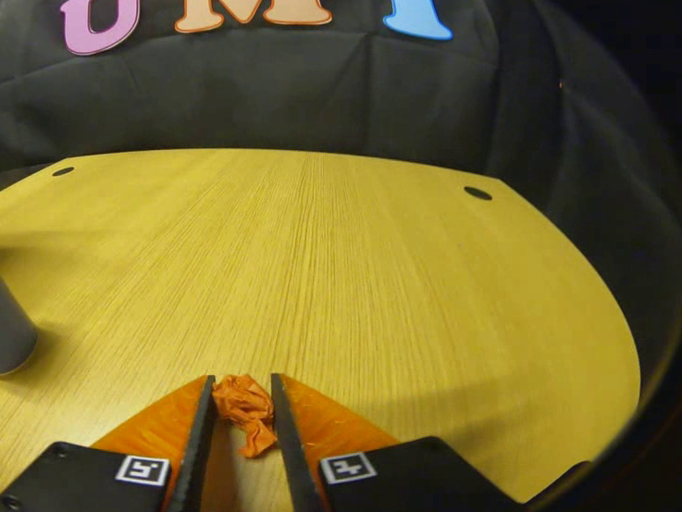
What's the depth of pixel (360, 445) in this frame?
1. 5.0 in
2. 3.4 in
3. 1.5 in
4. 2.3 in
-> 2
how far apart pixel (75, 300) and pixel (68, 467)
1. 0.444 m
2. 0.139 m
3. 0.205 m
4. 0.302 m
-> 3
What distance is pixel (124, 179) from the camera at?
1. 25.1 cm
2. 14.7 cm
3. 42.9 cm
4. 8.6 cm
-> 3
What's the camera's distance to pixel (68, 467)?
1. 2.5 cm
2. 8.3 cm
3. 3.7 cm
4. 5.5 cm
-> 3
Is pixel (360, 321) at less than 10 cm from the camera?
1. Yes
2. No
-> 2
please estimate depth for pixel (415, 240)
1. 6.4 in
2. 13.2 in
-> 2
